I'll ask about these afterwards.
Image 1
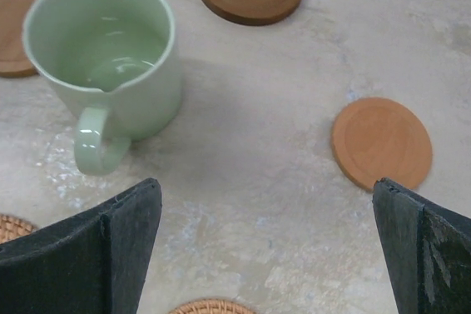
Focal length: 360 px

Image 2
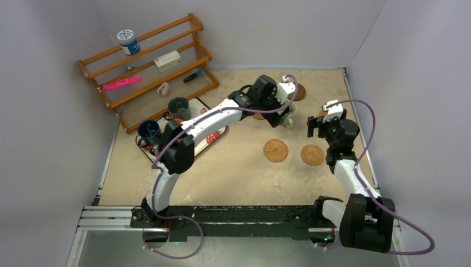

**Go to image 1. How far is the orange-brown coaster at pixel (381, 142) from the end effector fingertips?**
18.9 cm

